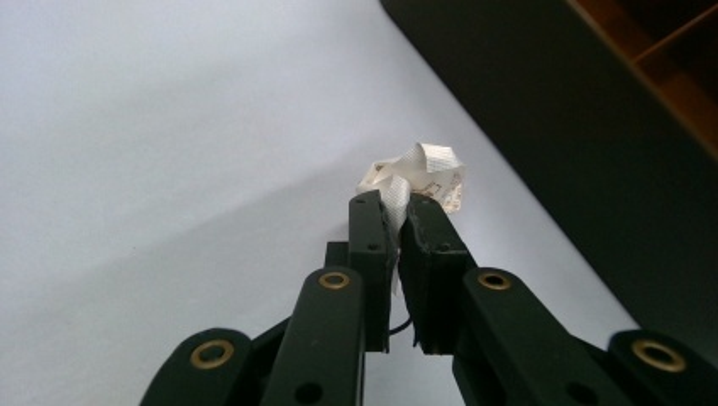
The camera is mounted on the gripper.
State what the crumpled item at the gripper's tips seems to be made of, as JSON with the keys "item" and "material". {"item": "crumpled off-white piece", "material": "paper or a thin paper-like sheet"}
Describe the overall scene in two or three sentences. A black two-jawed gripper reaches in from the bottom of the view and holds a crumpled, off-white piece of paper-like material with some faint markings. Behind it is a plain, pale surface with a soft shadow across it. A dark panel runs diagonally along the right side, with a reddish-brown area in the top right corner.
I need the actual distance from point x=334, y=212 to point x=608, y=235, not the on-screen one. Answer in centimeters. about 10.1 centimetres
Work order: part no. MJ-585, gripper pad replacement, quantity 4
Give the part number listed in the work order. MJ-585
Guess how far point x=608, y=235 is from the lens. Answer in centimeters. about 13.3 centimetres
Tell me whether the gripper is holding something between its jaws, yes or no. Yes, a crumpled whitish piece is pinched between its jaws.
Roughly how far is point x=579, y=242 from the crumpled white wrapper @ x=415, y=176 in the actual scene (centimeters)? about 8.8 centimetres
